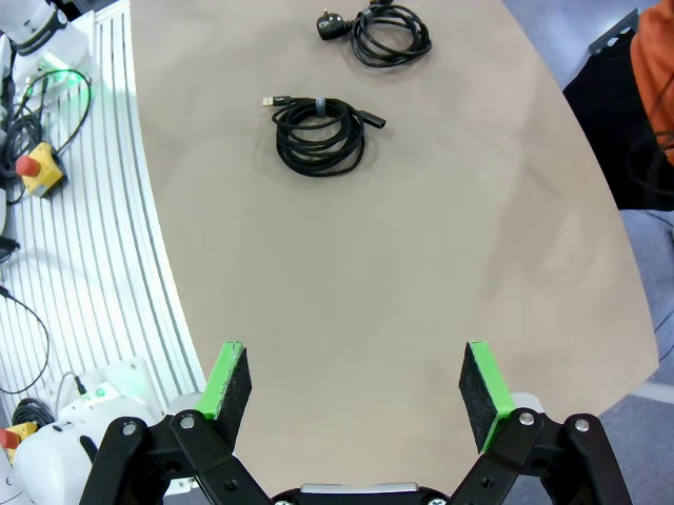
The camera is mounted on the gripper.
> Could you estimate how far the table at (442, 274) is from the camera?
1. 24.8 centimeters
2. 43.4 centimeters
2. 43.4 centimeters
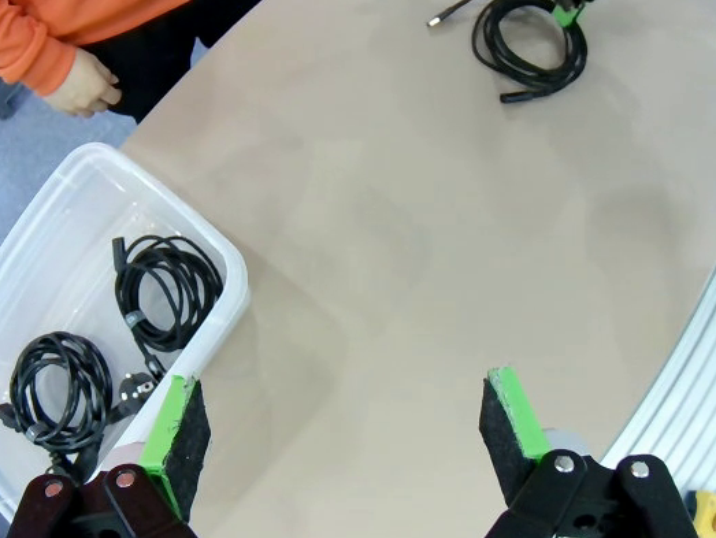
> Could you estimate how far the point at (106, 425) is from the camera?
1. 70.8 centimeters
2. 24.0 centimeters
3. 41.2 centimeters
3. 41.2 centimeters
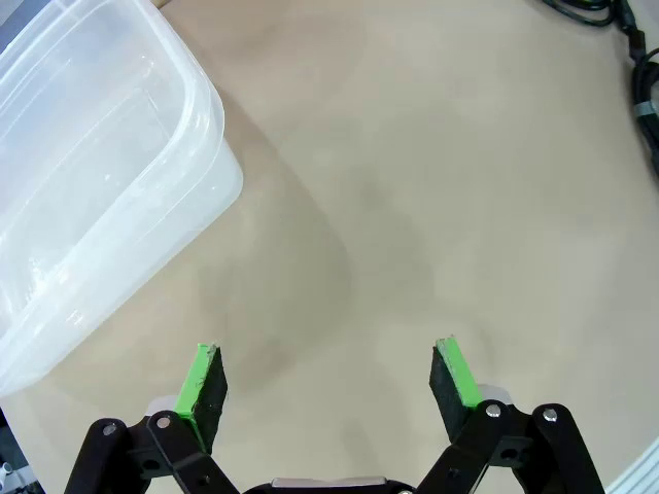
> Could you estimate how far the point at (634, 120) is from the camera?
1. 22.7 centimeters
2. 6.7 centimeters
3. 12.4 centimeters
1. 22.7 centimeters
